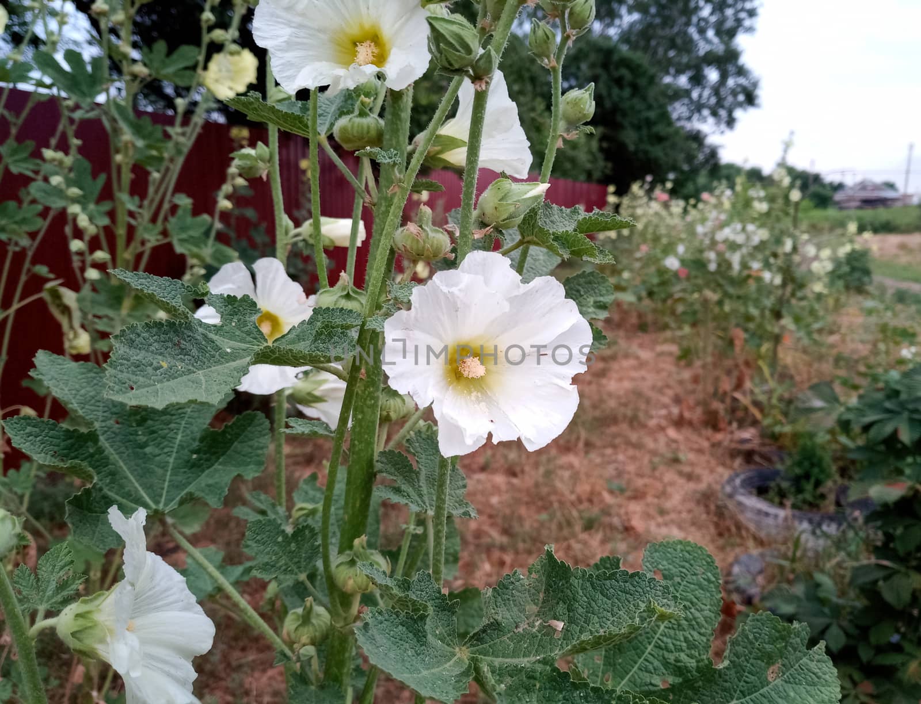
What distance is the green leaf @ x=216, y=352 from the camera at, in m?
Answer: Approx. 0.371 m.
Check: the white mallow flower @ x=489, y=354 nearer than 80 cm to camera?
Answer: Yes.
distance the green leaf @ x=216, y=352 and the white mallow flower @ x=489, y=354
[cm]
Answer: Approx. 13.0 cm.
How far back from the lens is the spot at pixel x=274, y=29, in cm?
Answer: Approx. 40.2 cm.
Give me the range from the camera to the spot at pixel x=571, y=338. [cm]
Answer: Approx. 39.4 cm.
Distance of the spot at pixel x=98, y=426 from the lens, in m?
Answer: Approx. 0.470 m.
